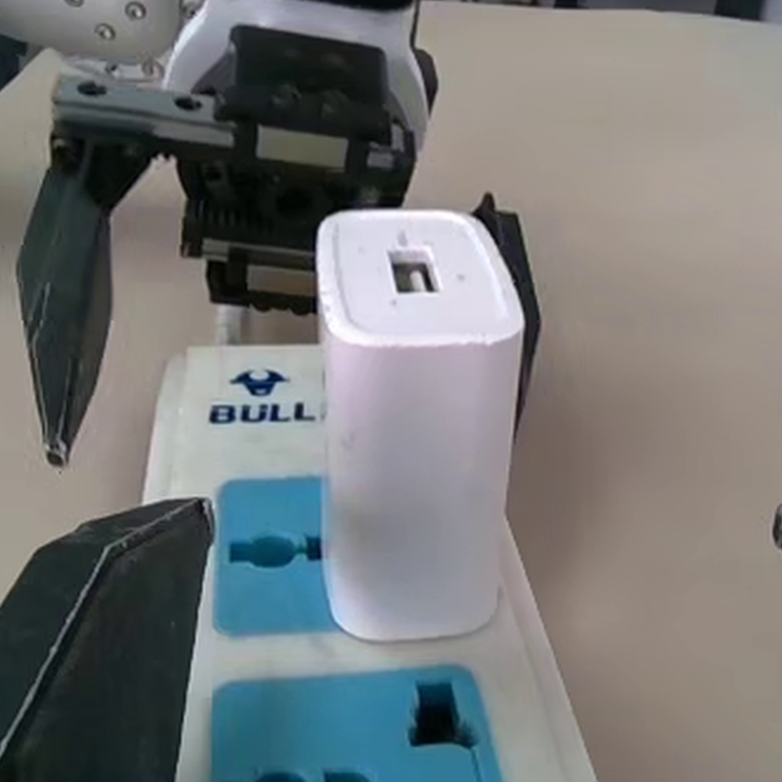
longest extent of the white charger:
61 millimeters
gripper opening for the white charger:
23 millimeters
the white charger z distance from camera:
115 millimeters
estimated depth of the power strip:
114 millimeters
